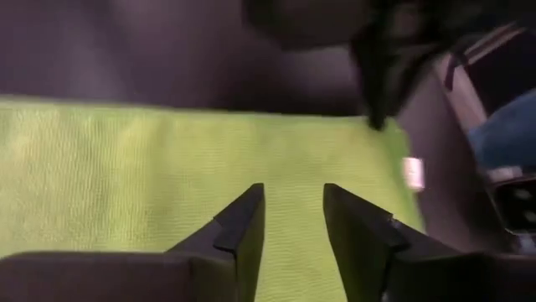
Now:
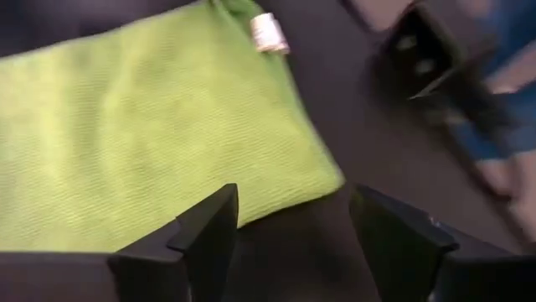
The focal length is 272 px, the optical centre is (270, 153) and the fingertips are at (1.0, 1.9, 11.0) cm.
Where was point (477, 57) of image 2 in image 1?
out of view
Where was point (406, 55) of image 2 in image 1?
[519, 202]
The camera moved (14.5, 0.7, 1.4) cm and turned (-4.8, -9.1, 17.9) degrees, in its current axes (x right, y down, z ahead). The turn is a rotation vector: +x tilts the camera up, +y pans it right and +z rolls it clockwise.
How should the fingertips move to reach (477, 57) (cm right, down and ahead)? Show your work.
In image 1: out of view, so can't triangulate
Depth by eye ≈ 13.7 cm
Right of the camera ≈ 10.6 cm
Down from the camera ≈ -4.9 cm
From the fingertips = (right, down, depth) - fingertips = (10.6, -4.9, 13.7) - (1.0, 1.9, 11.0) = (9.6, -6.8, 2.7) cm
Would closing now pinch that exact spot? no
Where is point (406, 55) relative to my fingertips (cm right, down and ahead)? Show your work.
In image 1: (519, 202)
Lens distortion: small
Without the rotation = (519, 202) rotated by (4.8, 9.1, -17.9) degrees = (613, 85)
Disparity in x = 613 - 406 = 207 px
Pixels from centre = 613 - 270 = 343 px
Depth = (focal length · move right - pixels from centre · move ahead) / disparity = (272 · 14.5 - 343 · 1.4) / 207 = (3944 - 480.2) / 207 = 3463.8 / 207 = 16.7 cm
Right of the camera ≈ 8.5 cm
Down from the camera ≈ -6.0 cm
From the fingertips = (right, down, depth) - fingertips = (8.5, -6.0, 16.7) - (1.0, 1.9, 11.0) = (7.5, -7.9, 5.7) cm
Would closing now pinch that exact spot? no
